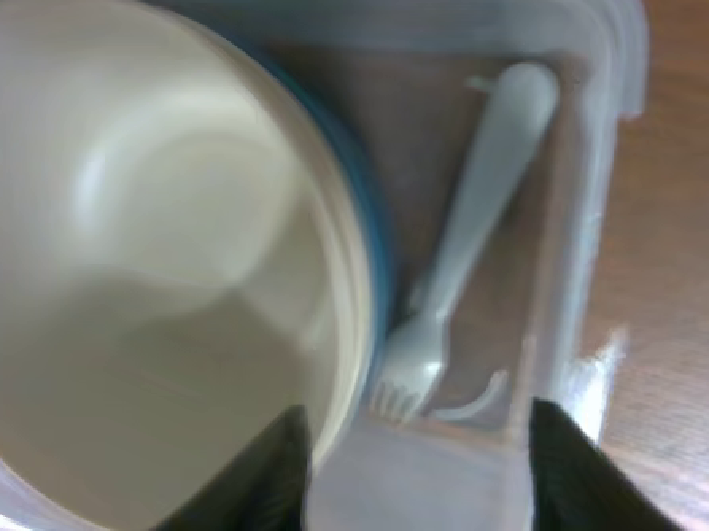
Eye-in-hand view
> If a grasp were aimed at the exact centre of this view, on which side of the gripper would the bowl at 135,266 be, right or left?
left
> A hand reaching in from which edge of the photo is more likely to knock the bowl at 135,266, right or left?
left
